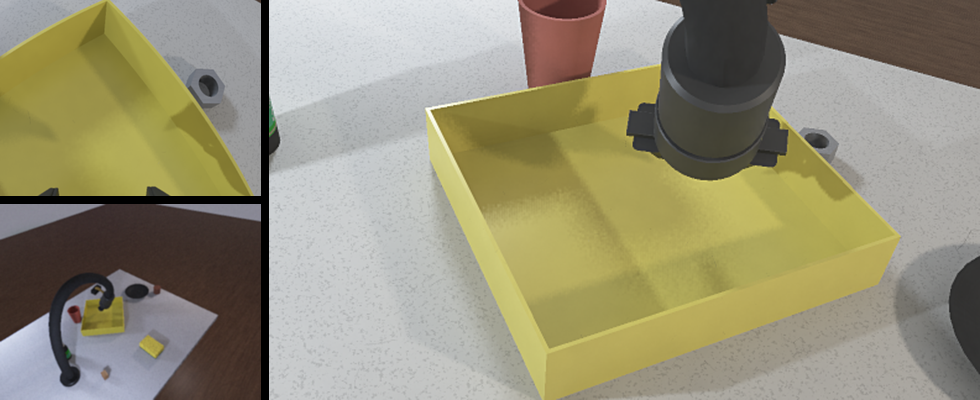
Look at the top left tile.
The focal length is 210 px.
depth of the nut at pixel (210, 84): 19.2 cm
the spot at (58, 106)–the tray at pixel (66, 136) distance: 2.6 cm
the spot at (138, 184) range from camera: 15.6 cm
